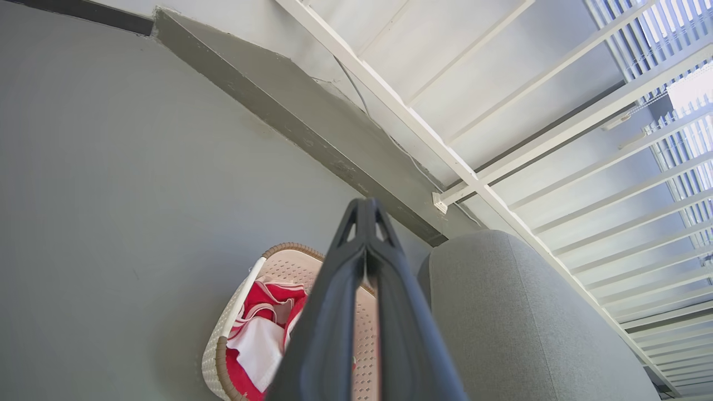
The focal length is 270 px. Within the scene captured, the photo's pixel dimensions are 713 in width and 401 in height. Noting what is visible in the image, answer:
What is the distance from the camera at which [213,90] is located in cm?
67.9

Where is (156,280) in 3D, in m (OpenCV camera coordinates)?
(-0.302, 0.135, 0.406)

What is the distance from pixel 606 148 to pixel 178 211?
1364 millimetres

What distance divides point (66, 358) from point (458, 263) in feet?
2.336

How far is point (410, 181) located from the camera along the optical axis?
101.6 centimetres

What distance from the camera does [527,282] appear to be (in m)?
0.571

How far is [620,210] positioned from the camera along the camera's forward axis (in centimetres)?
104.0

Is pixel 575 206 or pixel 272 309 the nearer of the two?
pixel 272 309

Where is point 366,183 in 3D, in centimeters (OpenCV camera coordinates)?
(3.4, -2.7, 85.9)

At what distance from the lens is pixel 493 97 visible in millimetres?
1012

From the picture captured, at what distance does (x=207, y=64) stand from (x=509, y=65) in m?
0.938

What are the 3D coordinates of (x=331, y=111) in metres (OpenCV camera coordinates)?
(-0.076, -0.262, 0.886)

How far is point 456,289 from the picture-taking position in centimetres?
63.8

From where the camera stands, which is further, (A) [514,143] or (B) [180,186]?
(A) [514,143]

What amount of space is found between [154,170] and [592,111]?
3.658 feet

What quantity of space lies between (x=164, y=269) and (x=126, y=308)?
0.070 meters

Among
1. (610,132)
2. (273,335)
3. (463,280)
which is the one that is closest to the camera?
(273,335)

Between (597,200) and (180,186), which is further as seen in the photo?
(597,200)

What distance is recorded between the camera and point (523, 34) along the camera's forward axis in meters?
0.844

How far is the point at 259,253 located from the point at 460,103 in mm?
901

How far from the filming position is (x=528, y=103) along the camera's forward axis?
970mm

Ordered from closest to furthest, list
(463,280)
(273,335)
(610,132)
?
(273,335) < (463,280) < (610,132)

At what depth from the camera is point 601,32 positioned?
64.4 cm
